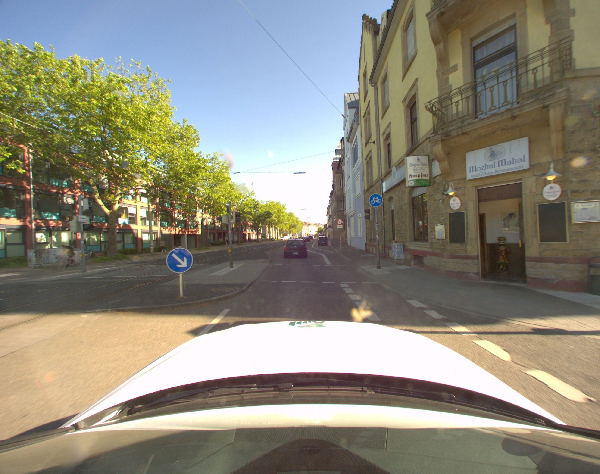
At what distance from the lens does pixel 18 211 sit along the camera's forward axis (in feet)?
60.4

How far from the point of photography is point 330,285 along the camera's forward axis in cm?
722

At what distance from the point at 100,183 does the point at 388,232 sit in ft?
84.8

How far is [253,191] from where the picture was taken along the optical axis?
53074 mm

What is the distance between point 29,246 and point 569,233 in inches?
1281

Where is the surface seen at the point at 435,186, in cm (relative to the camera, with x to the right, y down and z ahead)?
(462, -170, 788)

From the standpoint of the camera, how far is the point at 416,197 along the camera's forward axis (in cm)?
1045

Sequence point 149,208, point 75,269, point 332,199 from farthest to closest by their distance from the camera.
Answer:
point 332,199
point 149,208
point 75,269

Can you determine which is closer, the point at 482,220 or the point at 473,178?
the point at 473,178

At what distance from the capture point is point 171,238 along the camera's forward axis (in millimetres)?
37275

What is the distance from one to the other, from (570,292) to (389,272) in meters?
4.76

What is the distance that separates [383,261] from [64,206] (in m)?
31.2

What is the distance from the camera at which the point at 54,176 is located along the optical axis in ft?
82.3

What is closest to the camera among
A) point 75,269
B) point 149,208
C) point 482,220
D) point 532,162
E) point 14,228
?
point 532,162

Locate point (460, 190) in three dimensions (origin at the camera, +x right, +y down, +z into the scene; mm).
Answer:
(4829, -1376, 6954)

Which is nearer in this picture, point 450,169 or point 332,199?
point 450,169

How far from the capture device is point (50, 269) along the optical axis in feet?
52.5

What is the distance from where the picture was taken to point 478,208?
6851 millimetres

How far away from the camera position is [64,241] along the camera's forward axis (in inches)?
869

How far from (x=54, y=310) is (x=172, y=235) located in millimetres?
36357

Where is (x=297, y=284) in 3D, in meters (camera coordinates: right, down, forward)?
(-0.22, 1.57, 7.36)

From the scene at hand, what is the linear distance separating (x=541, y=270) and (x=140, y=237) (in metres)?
37.9

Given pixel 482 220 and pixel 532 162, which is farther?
pixel 482 220
